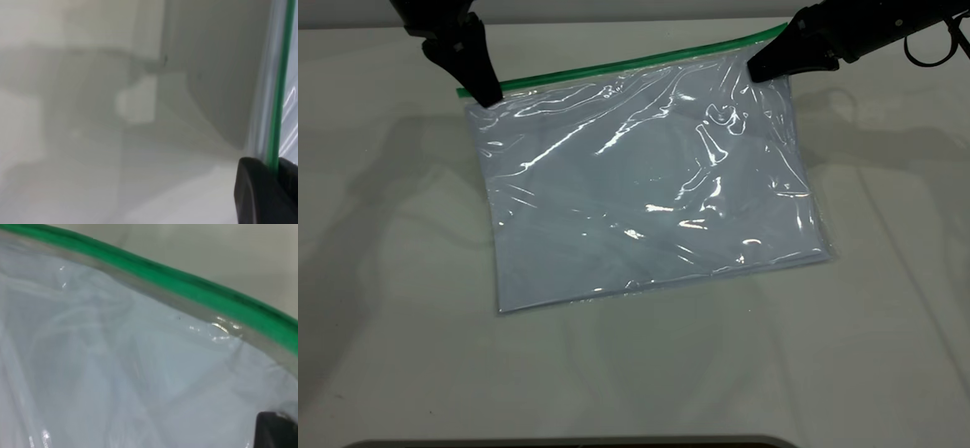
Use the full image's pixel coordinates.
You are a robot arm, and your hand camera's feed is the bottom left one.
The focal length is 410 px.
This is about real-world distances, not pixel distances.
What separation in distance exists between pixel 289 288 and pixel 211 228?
7.2 cm

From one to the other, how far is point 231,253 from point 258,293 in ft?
0.114

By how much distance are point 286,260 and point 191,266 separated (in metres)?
0.061

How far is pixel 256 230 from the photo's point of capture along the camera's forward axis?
10.14 inches

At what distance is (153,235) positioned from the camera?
30.3cm

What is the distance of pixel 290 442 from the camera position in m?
0.105

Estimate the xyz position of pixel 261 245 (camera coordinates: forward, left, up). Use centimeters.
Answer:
(25.2, -6.9, 5.5)

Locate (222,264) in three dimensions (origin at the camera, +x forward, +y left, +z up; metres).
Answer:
(0.263, -0.047, 0.046)

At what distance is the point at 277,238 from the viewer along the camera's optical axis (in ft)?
0.813

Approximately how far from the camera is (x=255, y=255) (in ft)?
0.828

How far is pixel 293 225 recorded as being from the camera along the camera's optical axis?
0.245 m

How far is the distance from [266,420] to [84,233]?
10.60 inches

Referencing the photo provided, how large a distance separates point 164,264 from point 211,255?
32mm

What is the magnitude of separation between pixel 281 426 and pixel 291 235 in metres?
0.162

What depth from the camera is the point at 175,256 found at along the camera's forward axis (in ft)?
0.936

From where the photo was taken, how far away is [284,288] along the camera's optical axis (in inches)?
9.30

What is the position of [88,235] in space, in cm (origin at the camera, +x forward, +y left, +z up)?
(34.1, 5.1, 8.4)

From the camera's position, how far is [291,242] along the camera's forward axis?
0.242 meters
